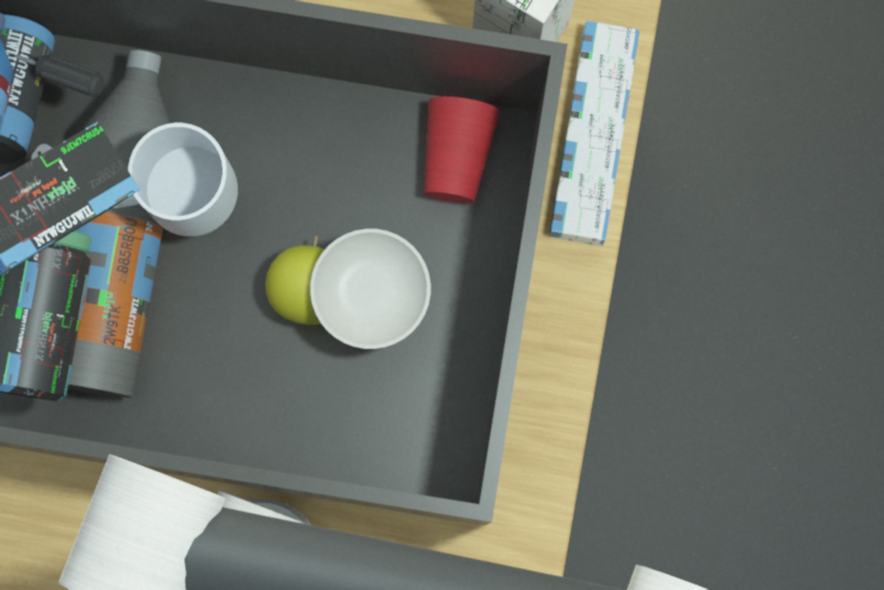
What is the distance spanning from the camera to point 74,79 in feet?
5.78

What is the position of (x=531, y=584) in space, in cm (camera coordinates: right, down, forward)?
(5.9, 19.1, 133.9)

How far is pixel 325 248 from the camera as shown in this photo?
6.163 ft

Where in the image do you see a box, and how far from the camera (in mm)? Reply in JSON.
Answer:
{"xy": [594, 134], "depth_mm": 1859}

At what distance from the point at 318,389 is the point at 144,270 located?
7.66 inches

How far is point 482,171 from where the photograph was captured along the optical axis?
6.063 feet

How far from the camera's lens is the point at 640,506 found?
2.77m

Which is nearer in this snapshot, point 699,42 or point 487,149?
point 487,149

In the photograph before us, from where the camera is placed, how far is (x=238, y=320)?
1870mm

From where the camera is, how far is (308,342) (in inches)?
73.51

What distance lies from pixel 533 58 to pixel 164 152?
345mm

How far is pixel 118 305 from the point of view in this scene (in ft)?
5.87

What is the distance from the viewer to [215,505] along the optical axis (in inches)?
50.52

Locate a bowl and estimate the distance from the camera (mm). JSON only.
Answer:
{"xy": [370, 289], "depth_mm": 1807}

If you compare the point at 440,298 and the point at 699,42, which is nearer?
the point at 440,298

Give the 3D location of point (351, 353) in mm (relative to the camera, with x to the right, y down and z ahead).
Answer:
(-84, 54, 1866)

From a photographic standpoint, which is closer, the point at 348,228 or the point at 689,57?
the point at 348,228

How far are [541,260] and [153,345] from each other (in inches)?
14.49

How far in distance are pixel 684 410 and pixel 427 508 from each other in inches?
47.31
